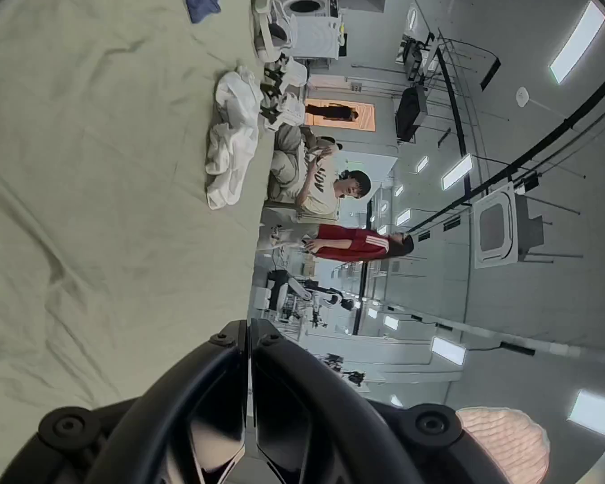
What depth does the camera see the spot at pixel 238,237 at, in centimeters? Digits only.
82.1

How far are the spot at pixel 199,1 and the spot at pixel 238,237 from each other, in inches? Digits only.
26.7

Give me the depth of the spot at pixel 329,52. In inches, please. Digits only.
90.7

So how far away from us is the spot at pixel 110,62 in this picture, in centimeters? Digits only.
18.5

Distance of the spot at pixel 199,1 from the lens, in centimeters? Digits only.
31.0

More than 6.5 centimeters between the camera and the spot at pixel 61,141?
yep

